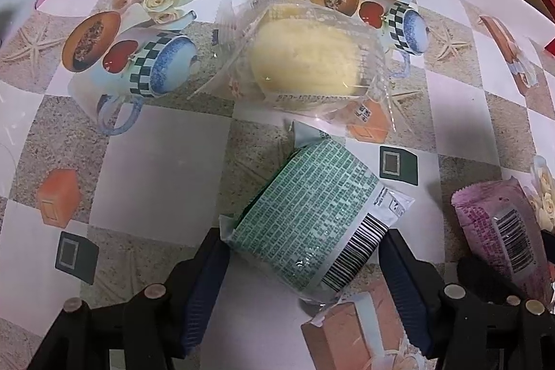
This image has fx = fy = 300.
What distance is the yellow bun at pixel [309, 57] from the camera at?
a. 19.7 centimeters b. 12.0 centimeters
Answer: b
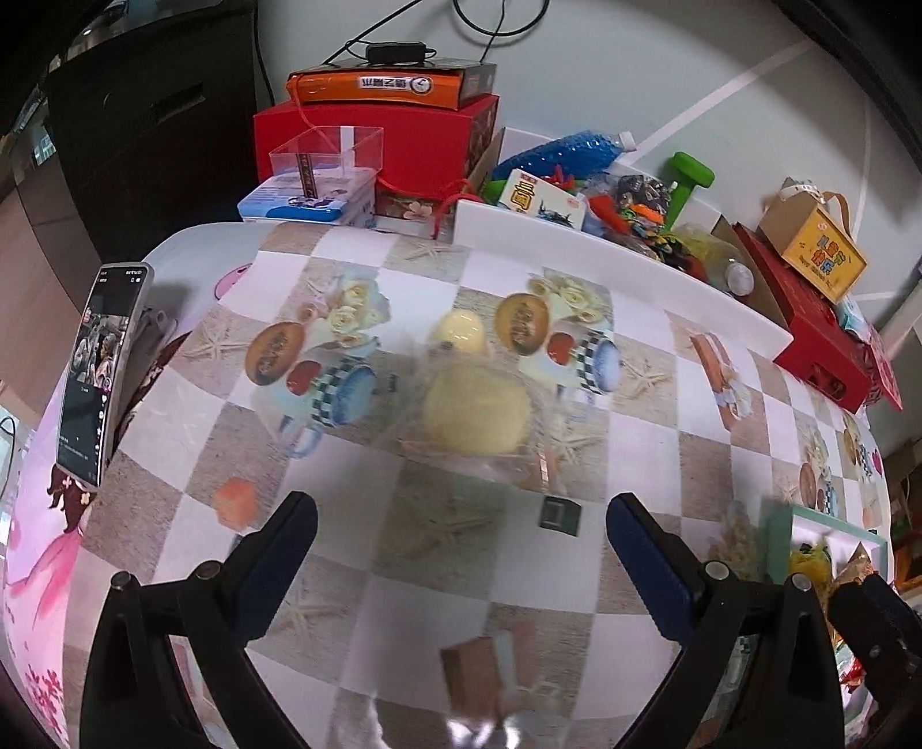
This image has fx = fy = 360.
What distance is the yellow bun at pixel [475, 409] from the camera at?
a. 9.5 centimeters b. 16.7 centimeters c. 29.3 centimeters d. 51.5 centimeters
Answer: b
